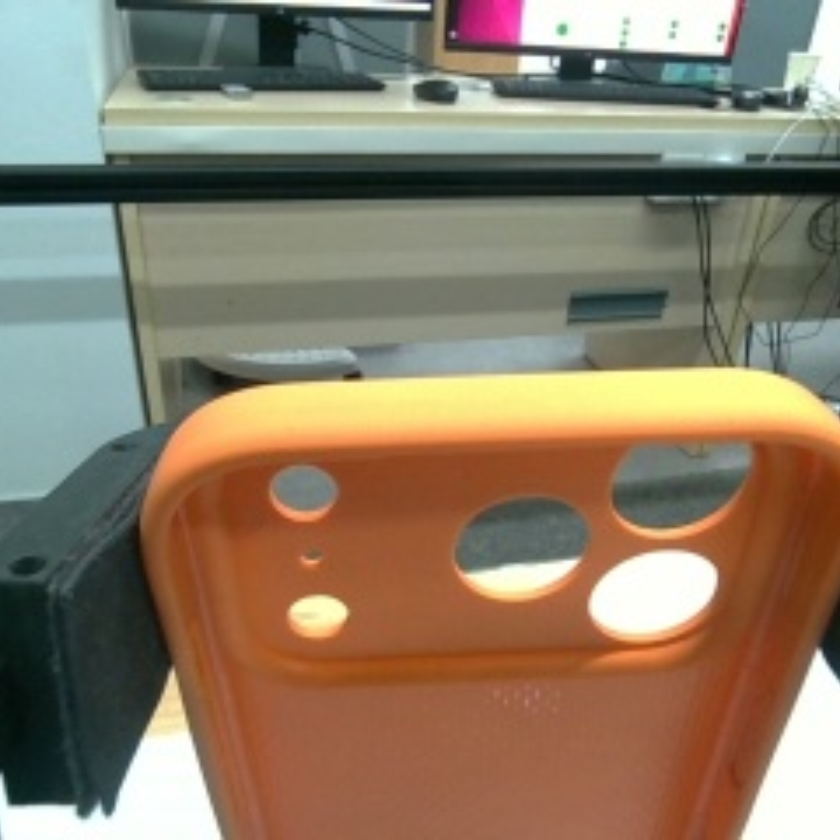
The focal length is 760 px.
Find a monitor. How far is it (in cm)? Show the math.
Location: (572, 36)
Edges: (446, 40), (736, 40)
Size in the image = 736 - 446 = 290 px
Actual size ≈ 63.7 cm
Distance from the camera = focal length × actual size / size in the image = 760 × 63.7 / 290 = 166.9 cm
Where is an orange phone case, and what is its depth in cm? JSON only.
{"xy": [421, 708], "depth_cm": 9.0}
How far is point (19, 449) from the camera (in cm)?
135.2
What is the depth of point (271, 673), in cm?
8.7
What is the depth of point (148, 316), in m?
1.324
